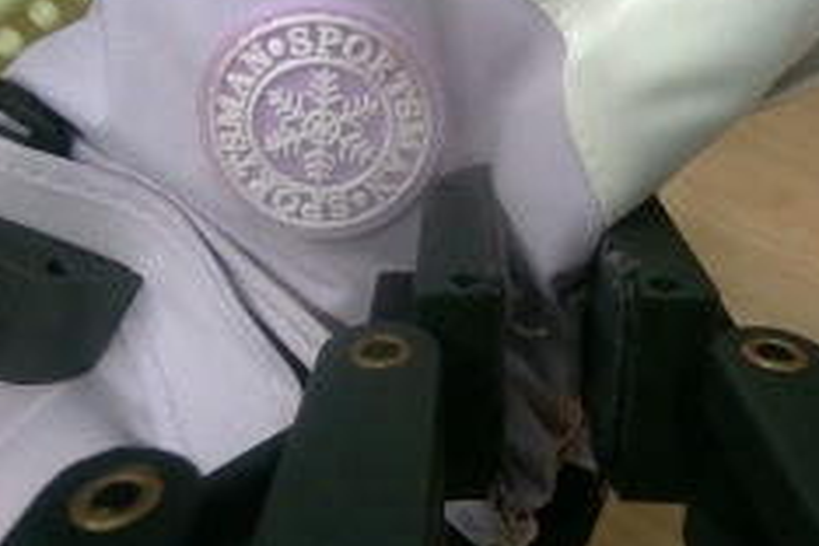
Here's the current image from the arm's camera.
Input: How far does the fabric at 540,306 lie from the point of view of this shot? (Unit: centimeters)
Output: 9.3 cm
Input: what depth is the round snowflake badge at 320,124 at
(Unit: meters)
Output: 0.086 m
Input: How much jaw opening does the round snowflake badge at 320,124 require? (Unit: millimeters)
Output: 25 mm
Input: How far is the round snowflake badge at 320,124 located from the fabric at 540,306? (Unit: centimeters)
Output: 3.4 cm
